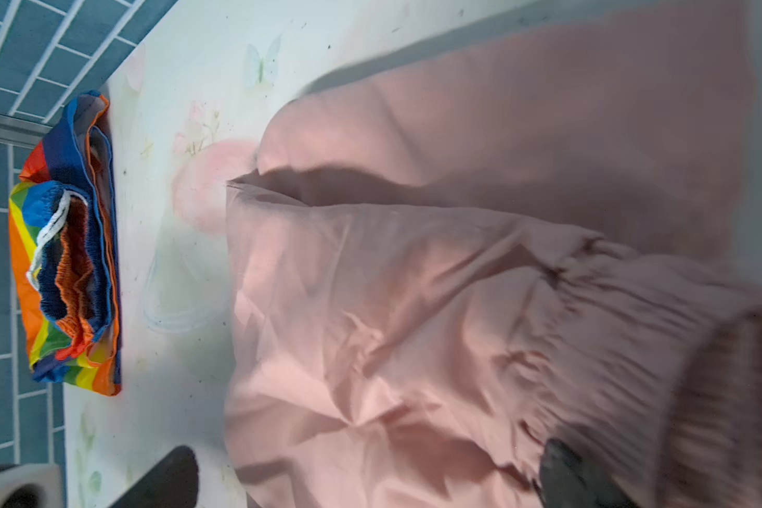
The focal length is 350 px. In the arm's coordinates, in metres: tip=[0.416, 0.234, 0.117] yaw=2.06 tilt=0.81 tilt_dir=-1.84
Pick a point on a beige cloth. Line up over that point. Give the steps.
Beige cloth: pixel (356, 409)
Going straight down, the gripper lands at: (428, 412)
Error right in the picture ≈ -0.030 m
Error up in the picture ≈ -0.003 m
Picture right, in the arm's axes = (cos(yaw), sin(yaw)) = (cos(2.06), sin(2.06)) = (-0.470, 0.883)
Picture up, in the arm's axes = (-sin(yaw), cos(yaw)) = (-0.883, -0.470)
Move = error right × picture right + error up × picture up = -0.030 × (-0.470, 0.883) + (-0.003) × (-0.883, -0.470) = (0.017, -0.025) m
Target = tip + move = (0.416, 0.234) + (0.017, -0.025) = (0.433, 0.209) m
Length of the move = √(0.017² + (-0.025)²) = 0.030 m
Lined up already (within 0.02 m)? 0.030 ≥ 0.02, so no
